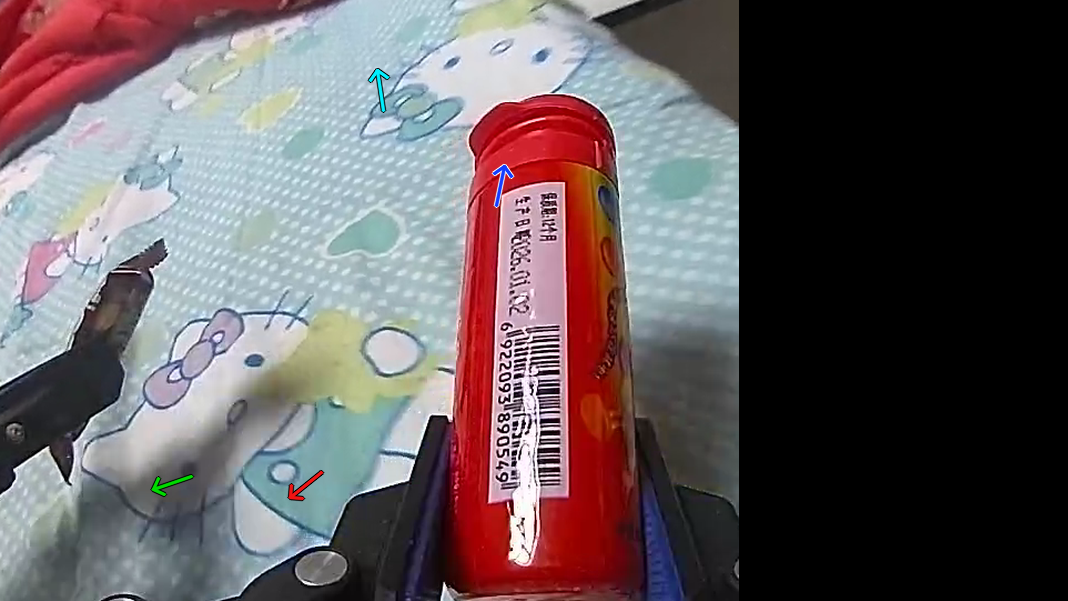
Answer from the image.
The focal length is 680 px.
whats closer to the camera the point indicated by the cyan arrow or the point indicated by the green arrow point indicated by the green arrow
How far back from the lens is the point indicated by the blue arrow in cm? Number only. 12.4
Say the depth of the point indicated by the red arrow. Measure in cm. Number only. 18.8
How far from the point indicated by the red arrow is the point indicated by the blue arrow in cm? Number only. 11.4
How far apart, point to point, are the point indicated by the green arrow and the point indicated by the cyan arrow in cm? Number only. 21.5
